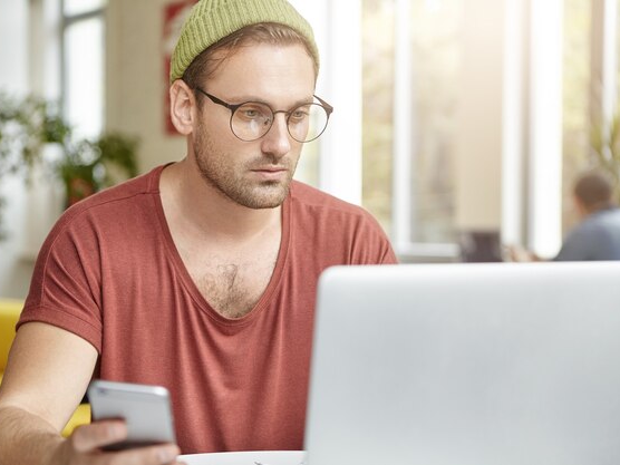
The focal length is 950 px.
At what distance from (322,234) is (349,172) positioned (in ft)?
16.5

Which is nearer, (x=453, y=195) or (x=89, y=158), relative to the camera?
(x=453, y=195)

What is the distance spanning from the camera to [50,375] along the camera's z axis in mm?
1353

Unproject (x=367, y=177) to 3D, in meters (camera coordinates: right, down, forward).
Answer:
(0.40, -0.38, 6.62)

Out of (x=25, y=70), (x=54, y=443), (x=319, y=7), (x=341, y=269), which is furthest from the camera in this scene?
(x=25, y=70)

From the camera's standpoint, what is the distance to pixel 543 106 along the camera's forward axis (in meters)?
5.64

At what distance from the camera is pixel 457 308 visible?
0.93 m

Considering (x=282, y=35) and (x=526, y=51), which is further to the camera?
(x=526, y=51)

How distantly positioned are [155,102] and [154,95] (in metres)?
0.06

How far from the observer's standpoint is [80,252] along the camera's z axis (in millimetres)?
1508

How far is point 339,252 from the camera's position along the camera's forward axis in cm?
168

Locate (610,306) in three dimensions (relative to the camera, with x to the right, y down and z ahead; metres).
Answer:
(0.32, 0.08, 1.02)

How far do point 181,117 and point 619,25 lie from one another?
419cm

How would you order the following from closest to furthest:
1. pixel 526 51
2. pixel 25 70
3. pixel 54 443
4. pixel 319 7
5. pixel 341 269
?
pixel 341 269 → pixel 54 443 → pixel 526 51 → pixel 319 7 → pixel 25 70

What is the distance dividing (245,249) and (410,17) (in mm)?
4932

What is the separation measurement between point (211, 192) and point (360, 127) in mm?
5095

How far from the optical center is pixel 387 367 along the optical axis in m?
0.91

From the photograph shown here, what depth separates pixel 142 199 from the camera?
1.63 meters

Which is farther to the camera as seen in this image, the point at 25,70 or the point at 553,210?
the point at 25,70

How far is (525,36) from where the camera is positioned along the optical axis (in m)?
5.60

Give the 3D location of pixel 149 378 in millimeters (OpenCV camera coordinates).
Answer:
(-259, 237, 1535)

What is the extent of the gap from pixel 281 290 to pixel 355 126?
16.8 ft

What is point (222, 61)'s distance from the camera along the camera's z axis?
1552 millimetres
